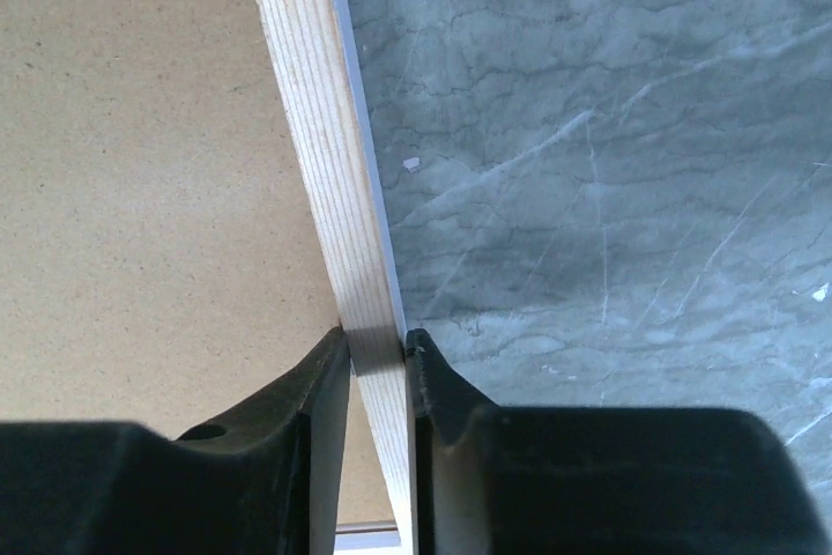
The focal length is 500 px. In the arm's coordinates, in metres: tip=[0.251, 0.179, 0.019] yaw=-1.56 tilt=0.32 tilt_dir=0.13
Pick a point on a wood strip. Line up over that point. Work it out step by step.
Wood strip: pixel (305, 23)
Spot straight below the gripper: (379, 338)
Offset right in the image ~ -0.013 m
Offset up in the image ~ 0.084 m
Image right, in the arm's axes = (cos(yaw), sin(yaw)) = (cos(-1.56), sin(-1.56)) = (0.011, -1.000)
Image up, in the arm's axes = (-sin(yaw), cos(yaw)) = (1.000, 0.011)
Move = offset right * image right + offset up * image up = -0.013 * (0.011, -1.000) + 0.084 * (1.000, 0.011) = (0.084, 0.014) m
Goal = tip + move = (0.251, 0.179) + (0.084, 0.014) = (0.335, 0.193) m
Distance to move = sqrt(0.084**2 + 0.014**2) = 0.085 m
Lined up to begin with (within 0.02 m)? 0.085 >= 0.02, so no
